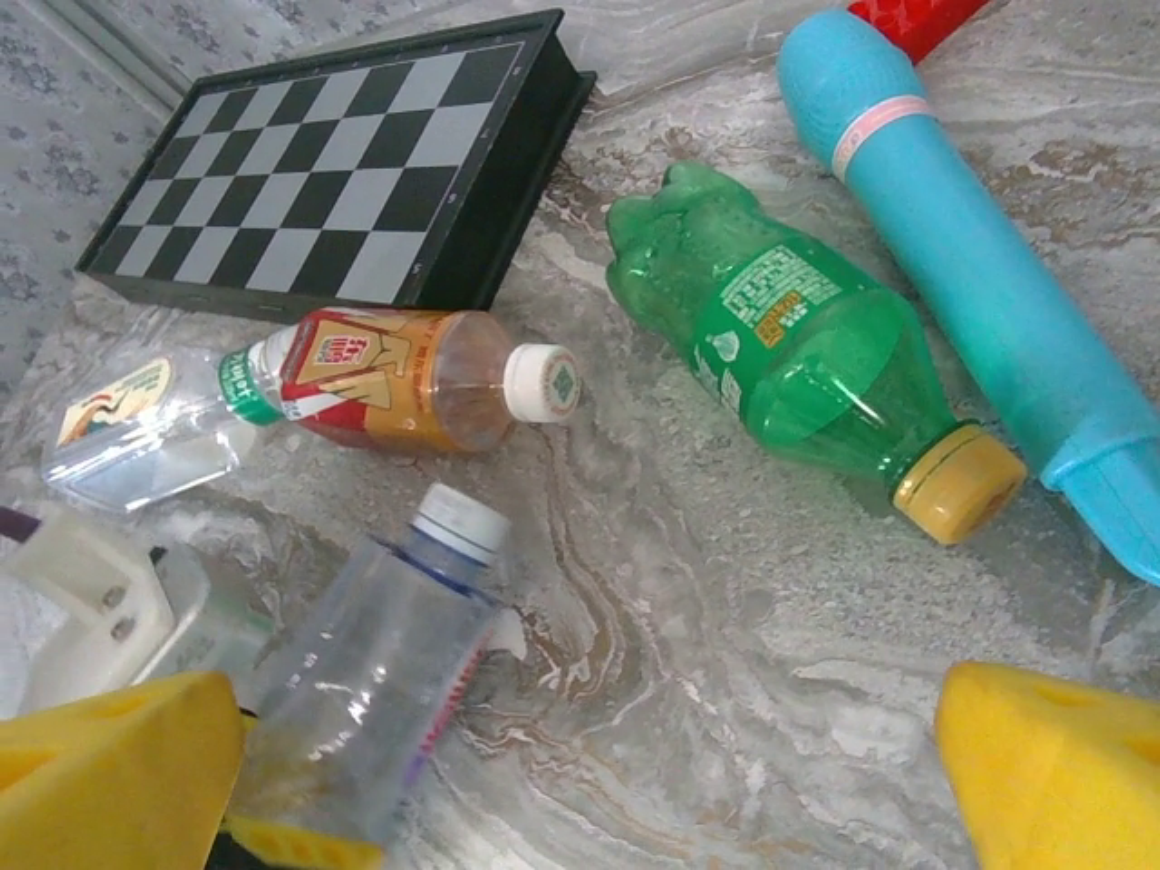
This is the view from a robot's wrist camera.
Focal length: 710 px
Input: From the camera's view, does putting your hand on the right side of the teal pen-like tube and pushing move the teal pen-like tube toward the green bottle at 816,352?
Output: Yes.
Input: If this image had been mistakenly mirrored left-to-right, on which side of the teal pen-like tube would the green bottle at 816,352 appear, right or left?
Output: Right.
